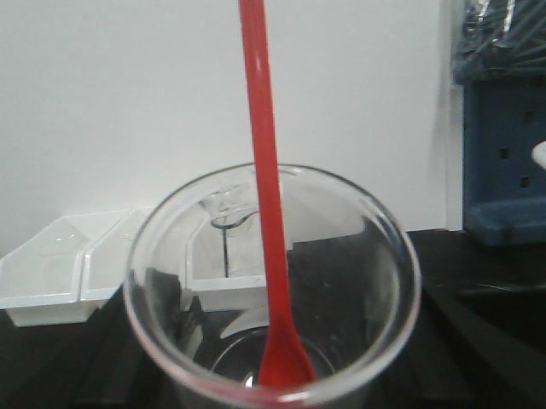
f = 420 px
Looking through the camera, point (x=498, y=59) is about 60.7 centimetres away.
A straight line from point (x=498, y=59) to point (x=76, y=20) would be 68.5 centimetres long.
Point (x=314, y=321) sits 11.4 centimetres from the camera.
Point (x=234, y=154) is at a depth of 79.6 centimetres.
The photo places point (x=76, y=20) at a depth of 74.3 centimetres.
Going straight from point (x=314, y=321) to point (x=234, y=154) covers 69.5 centimetres.
